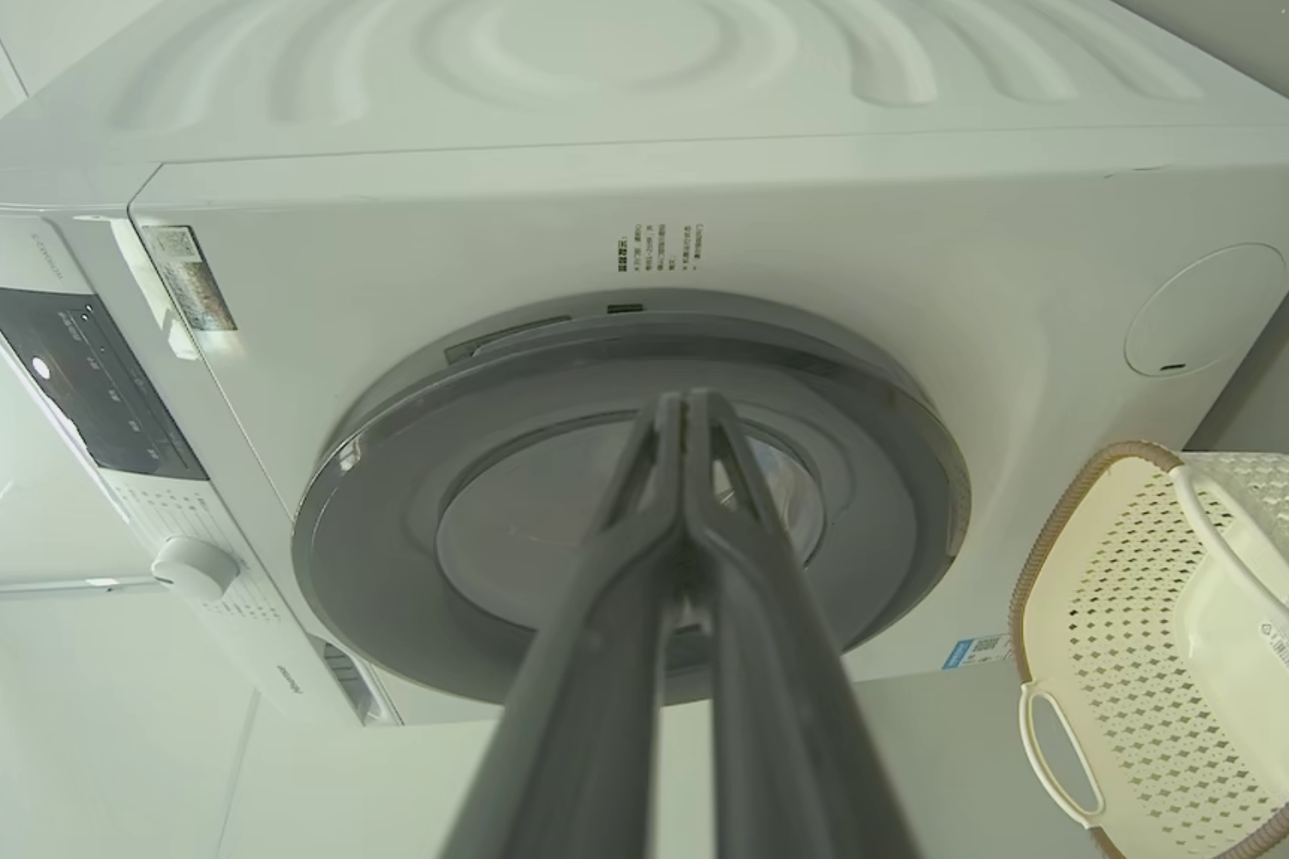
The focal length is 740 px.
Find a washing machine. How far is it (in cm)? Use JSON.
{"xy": [407, 211], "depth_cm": 36.7}
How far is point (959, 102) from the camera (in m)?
0.48
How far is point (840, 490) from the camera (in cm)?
52.9
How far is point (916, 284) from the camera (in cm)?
43.6
